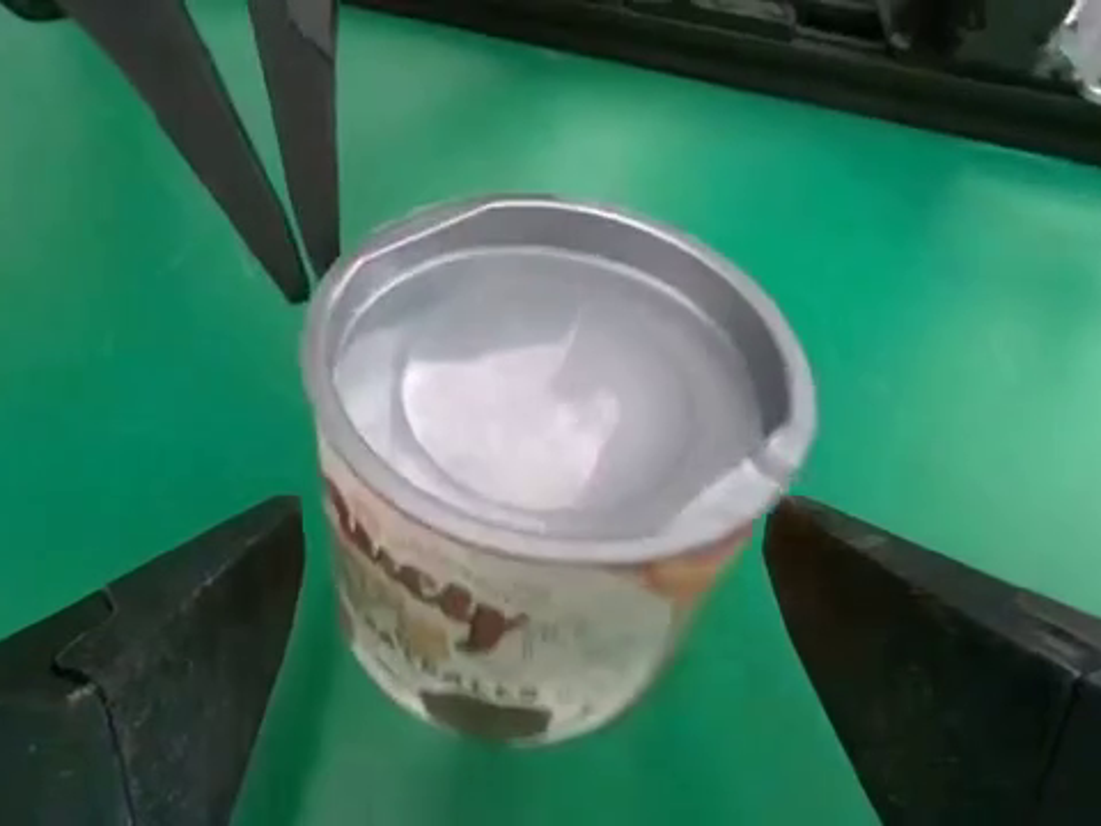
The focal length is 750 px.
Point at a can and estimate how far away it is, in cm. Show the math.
Pixel: (560, 377)
Edge pixels: (311, 310), (710, 583)
Apparent size = √((710 - 311)² + (583 - 310)²) = 483 px
Real size ≈ 5.9 cm
Depth = focal length × real size / apparent size = 750 × 5.9 / 483 = 9.2 cm
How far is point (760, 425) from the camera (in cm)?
9.3
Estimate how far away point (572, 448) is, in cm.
9.3
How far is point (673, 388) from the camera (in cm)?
9.8
